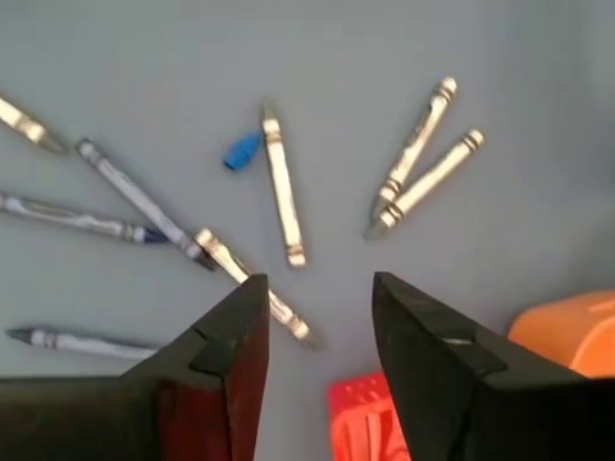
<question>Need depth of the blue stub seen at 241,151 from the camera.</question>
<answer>It's 212 mm away.</answer>
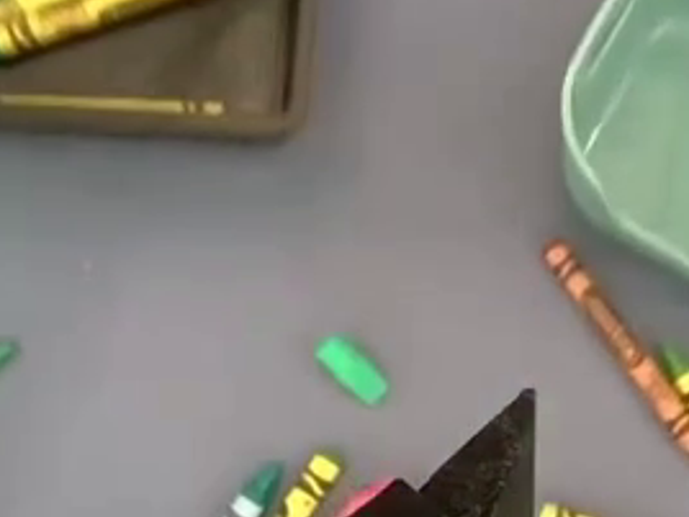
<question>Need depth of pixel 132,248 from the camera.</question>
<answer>It's 280 mm away.</answer>
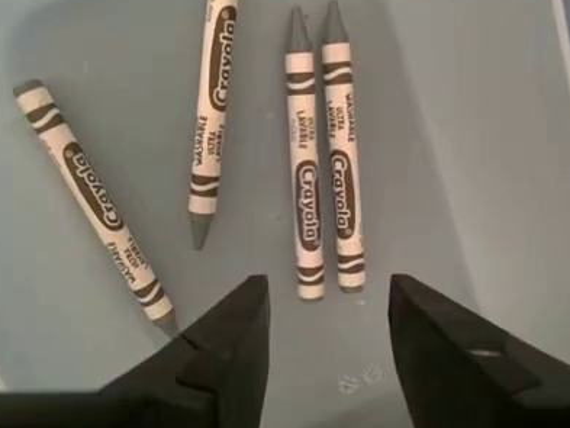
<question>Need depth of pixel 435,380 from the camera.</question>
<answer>It's 84 mm away.</answer>
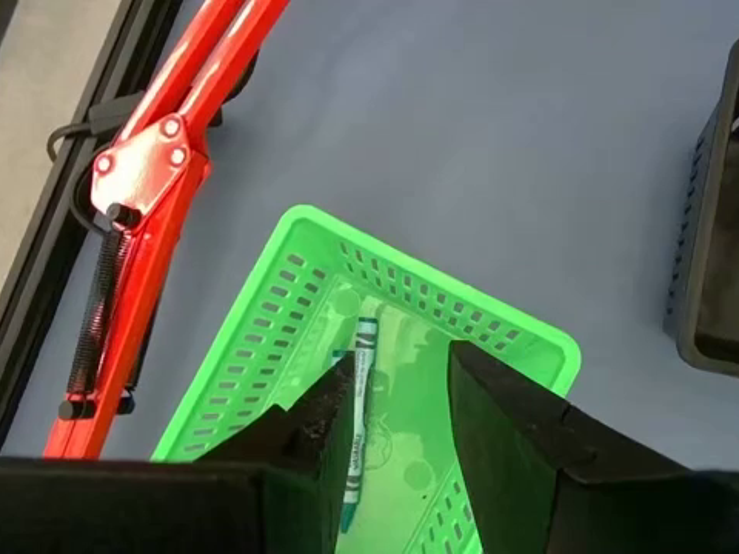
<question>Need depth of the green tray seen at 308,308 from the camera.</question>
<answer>It's 230 mm away.</answer>
